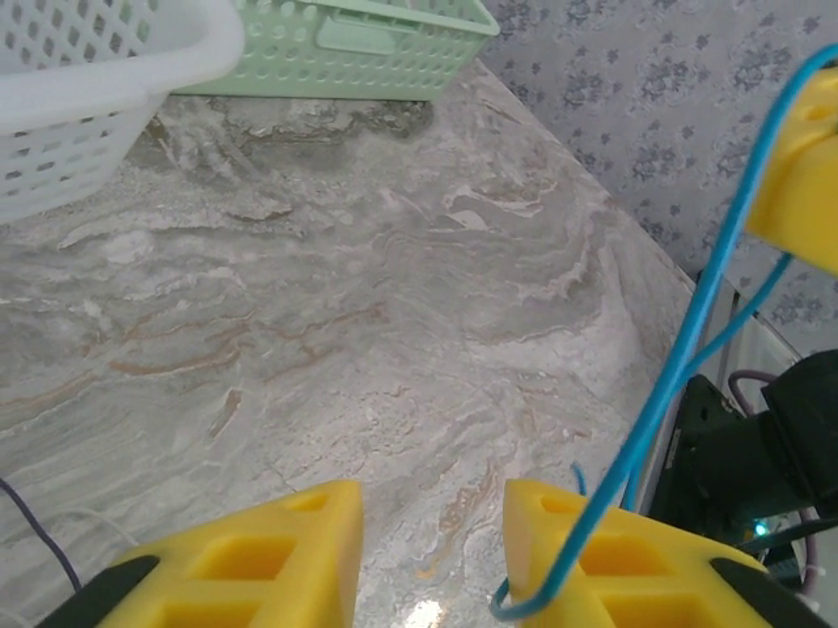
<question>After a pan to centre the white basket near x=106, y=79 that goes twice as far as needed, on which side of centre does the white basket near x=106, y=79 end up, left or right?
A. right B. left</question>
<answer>A. right</answer>
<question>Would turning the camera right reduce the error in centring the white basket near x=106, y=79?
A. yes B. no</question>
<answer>B. no</answer>
